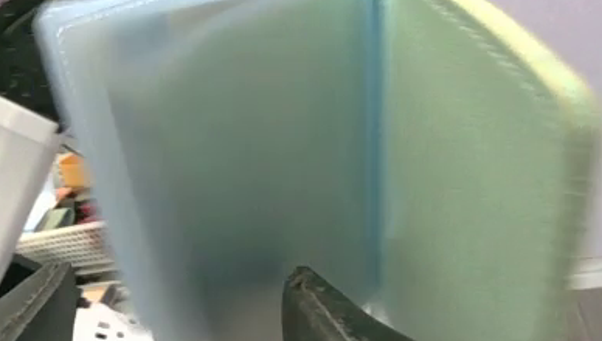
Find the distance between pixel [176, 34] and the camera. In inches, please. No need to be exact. Looks like 5in.
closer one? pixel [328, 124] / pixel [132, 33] It's pixel [132, 33].
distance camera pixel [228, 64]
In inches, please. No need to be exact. That's 5in.
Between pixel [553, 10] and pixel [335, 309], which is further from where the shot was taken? Pixel [553, 10] is the farther one.
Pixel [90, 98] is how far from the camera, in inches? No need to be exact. Looks like 4in.
